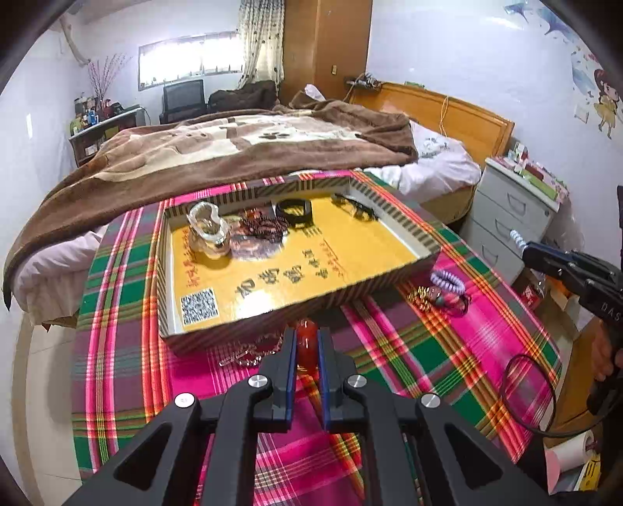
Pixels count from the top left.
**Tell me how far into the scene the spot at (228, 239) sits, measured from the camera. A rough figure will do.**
28 cm

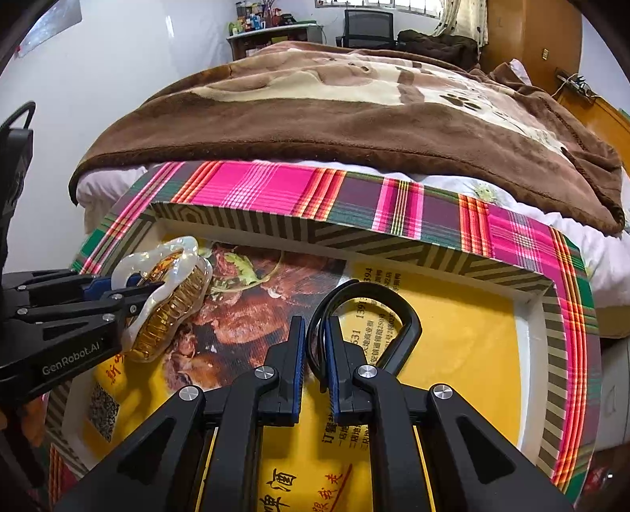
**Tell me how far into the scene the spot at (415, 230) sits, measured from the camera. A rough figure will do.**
18 cm

